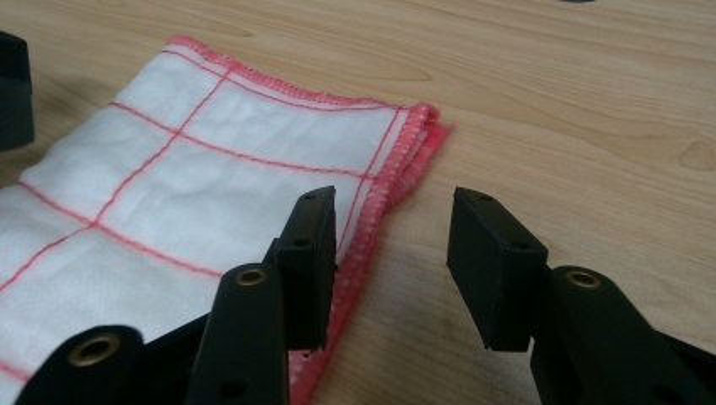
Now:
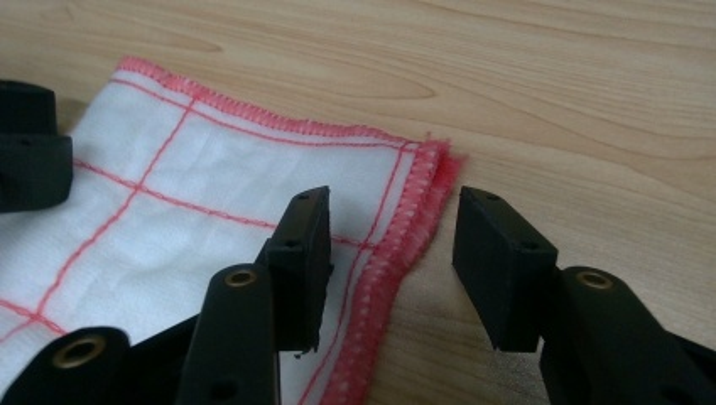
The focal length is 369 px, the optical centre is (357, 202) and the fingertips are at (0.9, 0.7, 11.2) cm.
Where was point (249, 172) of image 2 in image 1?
[272, 127]
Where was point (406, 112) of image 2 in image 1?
[405, 91]
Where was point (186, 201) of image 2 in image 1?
[219, 146]
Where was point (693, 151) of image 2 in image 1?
[640, 131]
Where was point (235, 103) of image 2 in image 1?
[263, 76]
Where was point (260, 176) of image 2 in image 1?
[281, 130]
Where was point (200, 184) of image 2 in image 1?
[231, 134]
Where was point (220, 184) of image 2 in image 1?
[248, 135]
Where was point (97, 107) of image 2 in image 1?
[148, 69]
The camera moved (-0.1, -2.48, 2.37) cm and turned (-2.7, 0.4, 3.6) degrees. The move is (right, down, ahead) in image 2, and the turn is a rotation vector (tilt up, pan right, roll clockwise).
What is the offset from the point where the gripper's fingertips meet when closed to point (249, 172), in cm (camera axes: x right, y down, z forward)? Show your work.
Same point in image 1: (272, 127)
Lens distortion: small
Corrected for the turn = (272, 127) rotated by (2.7, -0.4, -3.6) degrees = (263, 114)
Disparity in y = 114 - 172 = -58 px
Pixels from centre = 114 - 202 = -88 px
Depth = (focal length × move down - pixels from centre × move ahead) / disparity = (369 × (-2.48) - (-88) × 2.37) / (-58) = (-915.12 - (-208.56)) / (-58) = -706.56 / (-58) = 12.2 cm
Right of the camera = (x - centre x) × depth / focal length = (249 - 357) × 12.2 / 369 = -3.6 cm
Down from the camera = (y - centre y) × depth / focal length = (172 - 202) × 12.2 / 369 = -1.0 cm
From the fingertips = (right, down, depth) - fingertips = (-3.6, -1.0, 12.2) - (0.9, 0.7, 11.2) = (-4.5, -1.7, 1.0) cm
Would closing now pinch that exact spot? maybe
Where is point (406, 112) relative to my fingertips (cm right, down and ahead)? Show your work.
Same point in image 1: (405, 91)
Lens distortion: small
Corrected for the turn = (405, 91) rotated by (2.7, -0.4, -3.6) degrees = (395, 69)
Disparity in y = 69 - 112 = -43 px
Pixels from centre = 69 - 202 = -133 px
Depth = (focal length × move down - pixels from centre × move ahead) / disparity = (369 × (-2.48) - (-133) × 2.37) / (-43) = (-915.12 - (-315.21)) / (-43) = -599.91 / (-43) = 14.0 cm
Right of the camera = (x - centre x) × depth / focal length = (406 - 357) × 14.0 / 369 = 1.9 cm
Down from the camera = (y - centre y) × depth / focal length = (112 - 202) × 14.0 / 369 = -3.4 cm
From the fingertips = (right, down, depth) - fingertips = (1.9, -3.4, 14.0) - (0.9, 0.7, 11.2) = (1.0, -4.1, 2.8) cm
Would closing now pinch that exact spot? no
